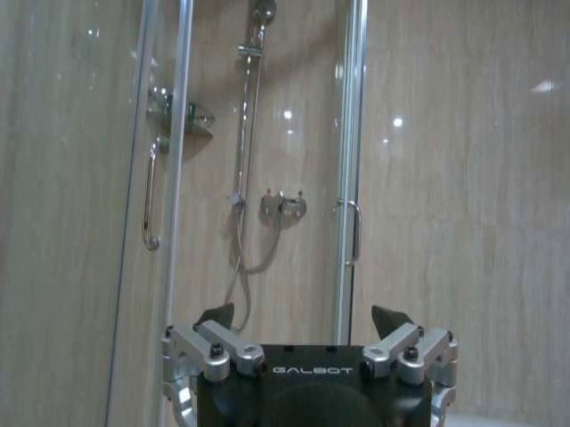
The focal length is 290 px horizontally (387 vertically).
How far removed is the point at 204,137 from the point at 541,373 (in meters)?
1.634

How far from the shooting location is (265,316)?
1.266m

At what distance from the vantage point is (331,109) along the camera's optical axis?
1333mm

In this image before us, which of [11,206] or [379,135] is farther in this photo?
[379,135]

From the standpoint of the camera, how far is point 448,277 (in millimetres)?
1260

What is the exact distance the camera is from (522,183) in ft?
4.183

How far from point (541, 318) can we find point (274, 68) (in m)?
1.422

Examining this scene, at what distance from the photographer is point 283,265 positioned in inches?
50.56

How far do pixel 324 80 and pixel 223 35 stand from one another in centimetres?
50.7

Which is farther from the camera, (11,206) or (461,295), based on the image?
(461,295)

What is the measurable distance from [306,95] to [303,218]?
431 mm

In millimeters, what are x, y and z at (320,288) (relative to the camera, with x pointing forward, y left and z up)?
(1271, -129, -238)

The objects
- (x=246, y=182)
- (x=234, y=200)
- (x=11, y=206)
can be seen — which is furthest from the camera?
(x=246, y=182)

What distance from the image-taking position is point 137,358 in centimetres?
118.3

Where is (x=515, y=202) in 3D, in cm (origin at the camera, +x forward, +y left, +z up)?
(127.1, -98.4, 4.5)

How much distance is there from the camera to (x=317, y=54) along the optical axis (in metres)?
1.362

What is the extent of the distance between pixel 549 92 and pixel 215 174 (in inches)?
59.52

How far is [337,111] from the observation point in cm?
124.1

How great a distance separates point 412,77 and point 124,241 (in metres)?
1.283

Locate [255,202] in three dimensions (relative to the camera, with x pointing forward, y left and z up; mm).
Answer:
(1312, 160, 47)

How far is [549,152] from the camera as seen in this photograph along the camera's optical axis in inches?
50.25

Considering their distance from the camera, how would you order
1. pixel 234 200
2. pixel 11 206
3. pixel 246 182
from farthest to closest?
pixel 246 182, pixel 234 200, pixel 11 206

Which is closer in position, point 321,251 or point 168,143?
point 168,143
